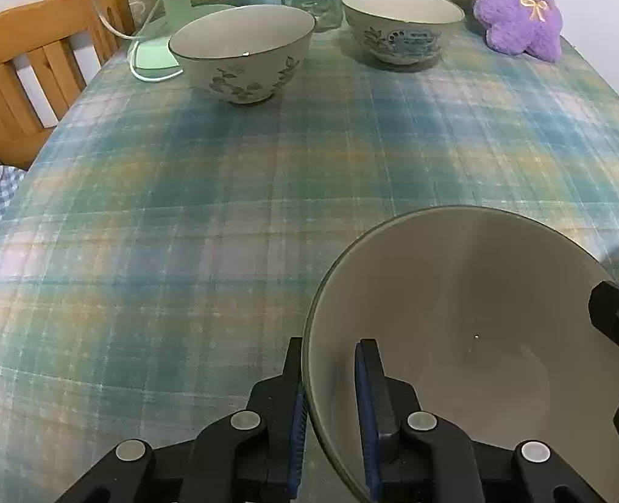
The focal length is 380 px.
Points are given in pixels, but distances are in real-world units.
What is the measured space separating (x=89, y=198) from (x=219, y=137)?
0.118 meters

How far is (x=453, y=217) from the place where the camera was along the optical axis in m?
0.136

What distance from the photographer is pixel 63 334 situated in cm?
19.7

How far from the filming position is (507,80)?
34.5 centimetres

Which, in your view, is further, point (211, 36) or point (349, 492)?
point (211, 36)

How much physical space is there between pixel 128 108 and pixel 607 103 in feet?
1.849

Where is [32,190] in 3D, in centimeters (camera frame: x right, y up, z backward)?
(-25.6, 5.5, -27.3)

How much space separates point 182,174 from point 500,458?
26.7 centimetres

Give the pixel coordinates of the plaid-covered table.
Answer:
(265, 192)

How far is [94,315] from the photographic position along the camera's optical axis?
0.671 ft

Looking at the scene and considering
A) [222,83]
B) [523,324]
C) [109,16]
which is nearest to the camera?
[523,324]

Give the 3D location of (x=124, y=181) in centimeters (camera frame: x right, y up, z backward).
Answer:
(-14.7, 5.5, -26.9)

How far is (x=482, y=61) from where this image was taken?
0.367m

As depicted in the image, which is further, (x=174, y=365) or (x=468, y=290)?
(x=174, y=365)

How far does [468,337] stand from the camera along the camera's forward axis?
0.480 feet

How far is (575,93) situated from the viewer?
0.340 m

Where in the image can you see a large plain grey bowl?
(466, 313)

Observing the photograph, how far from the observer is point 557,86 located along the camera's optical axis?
0.346 m

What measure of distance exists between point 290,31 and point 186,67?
4.13 inches
